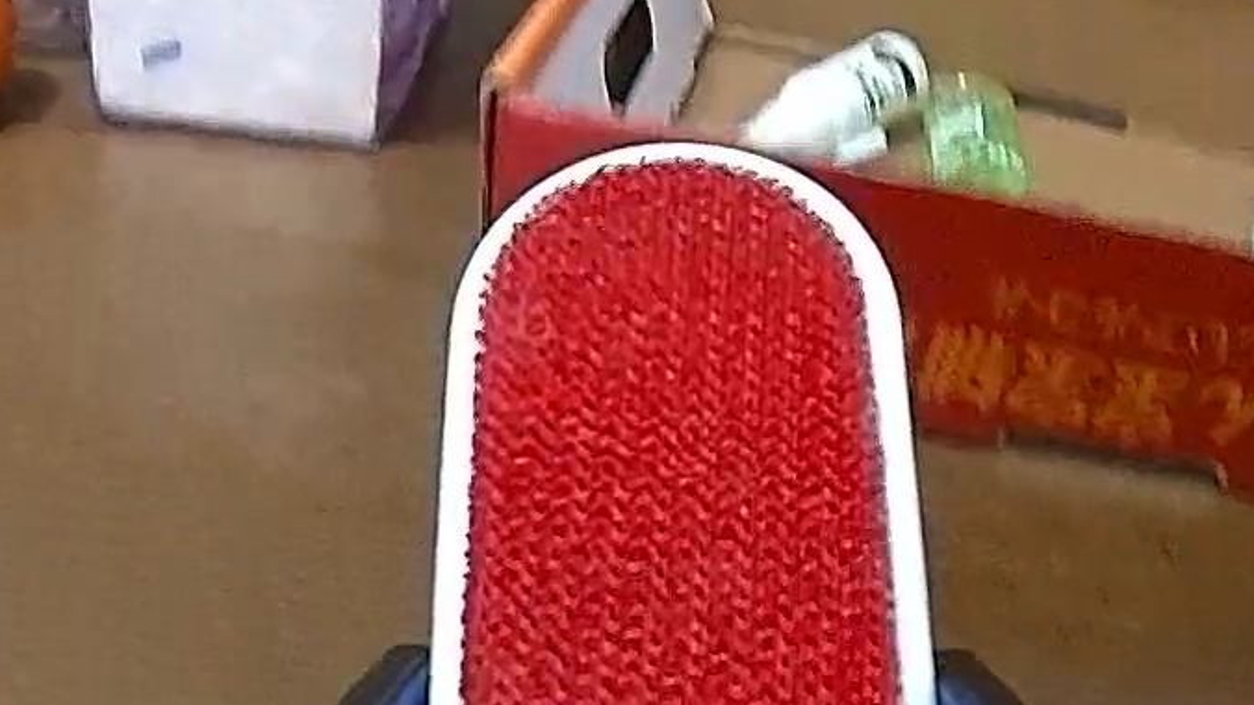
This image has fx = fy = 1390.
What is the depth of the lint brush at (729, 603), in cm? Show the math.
Actual size ≈ 4.8 cm
Edges: (435, 603), (928, 603)
Size in pixels = 928 − 435 = 493 px
Distance from the camera = focal length × actual size / size in pixels = 1390 × 4.8 / 493 = 13.5 cm
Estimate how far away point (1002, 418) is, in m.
0.328
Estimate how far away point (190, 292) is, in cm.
34.8
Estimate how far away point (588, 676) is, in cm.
12.7
